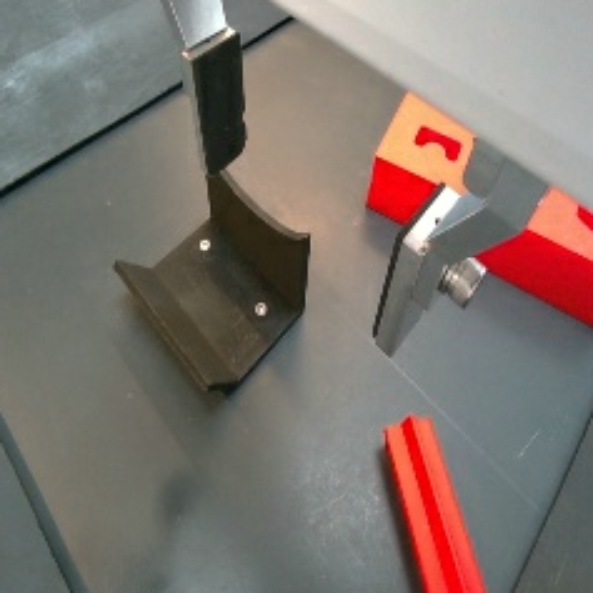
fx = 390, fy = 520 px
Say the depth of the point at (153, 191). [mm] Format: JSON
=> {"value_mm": 402}
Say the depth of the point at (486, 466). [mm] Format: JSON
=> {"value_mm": 291}
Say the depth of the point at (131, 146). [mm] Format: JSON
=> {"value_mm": 431}
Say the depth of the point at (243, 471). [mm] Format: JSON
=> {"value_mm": 279}
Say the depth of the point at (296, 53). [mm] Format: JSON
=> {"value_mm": 534}
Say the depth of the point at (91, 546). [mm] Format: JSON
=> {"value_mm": 250}
